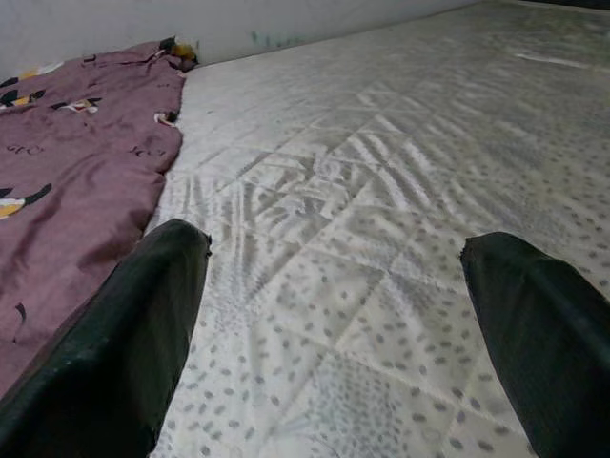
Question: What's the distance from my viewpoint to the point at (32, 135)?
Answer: Somewhere near 86.5 cm.

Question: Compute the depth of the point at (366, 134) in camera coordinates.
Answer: Approximately 62.9 cm.

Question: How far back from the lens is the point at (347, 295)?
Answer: 35.4 cm, roughly.

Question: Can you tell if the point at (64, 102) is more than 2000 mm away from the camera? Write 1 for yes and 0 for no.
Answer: 0

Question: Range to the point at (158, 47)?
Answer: 120.0 cm or so.

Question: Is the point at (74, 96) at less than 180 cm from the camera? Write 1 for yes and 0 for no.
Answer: 1

